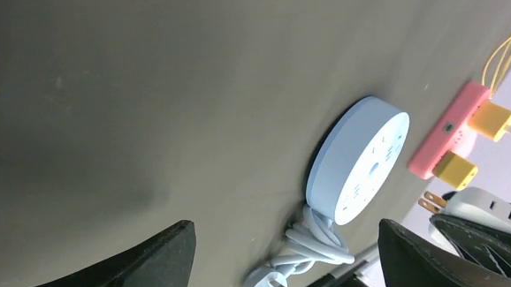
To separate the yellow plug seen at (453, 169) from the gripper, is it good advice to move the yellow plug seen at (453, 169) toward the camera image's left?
No.
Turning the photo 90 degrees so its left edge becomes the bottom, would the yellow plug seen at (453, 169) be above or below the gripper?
Above.
